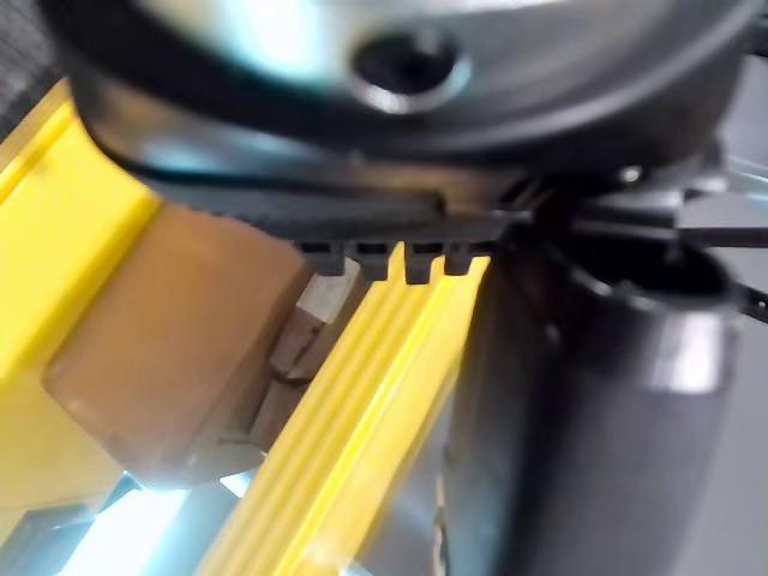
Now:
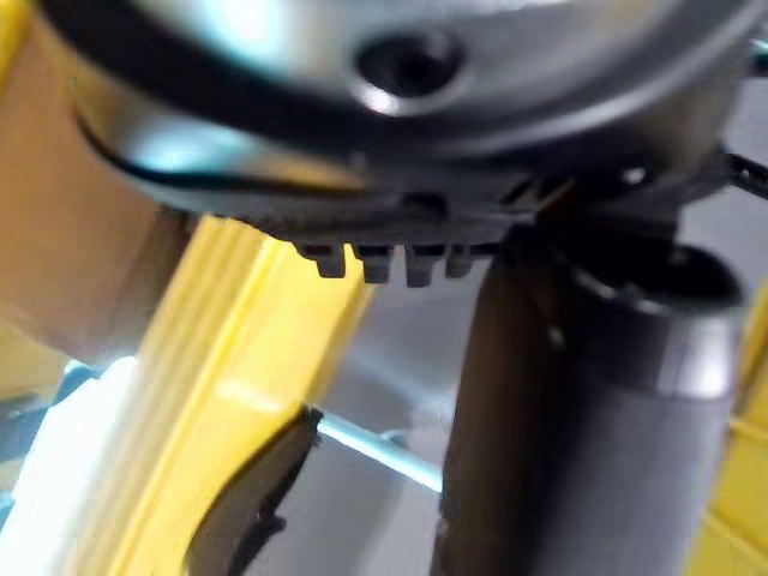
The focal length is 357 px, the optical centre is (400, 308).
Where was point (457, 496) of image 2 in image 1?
on the gripper
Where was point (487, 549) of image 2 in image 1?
on the gripper
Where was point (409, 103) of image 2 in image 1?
moved
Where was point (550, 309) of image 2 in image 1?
on the gripper
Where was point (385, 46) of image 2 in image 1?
on the gripper
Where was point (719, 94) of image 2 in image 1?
on the gripper
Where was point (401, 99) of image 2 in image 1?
moved
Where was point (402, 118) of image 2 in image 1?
moved
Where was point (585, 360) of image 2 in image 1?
on the gripper
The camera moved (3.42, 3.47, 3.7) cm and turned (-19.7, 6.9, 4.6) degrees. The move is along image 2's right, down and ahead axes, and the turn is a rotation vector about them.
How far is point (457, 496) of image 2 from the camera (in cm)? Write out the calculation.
In image 1: it moves with the camera, so can't triangulate
Depth by eye ≈ 6.5 cm
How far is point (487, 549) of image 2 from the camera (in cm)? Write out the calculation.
In image 1: it moves with the camera, so can't triangulate
Depth by eye ≈ 5.7 cm
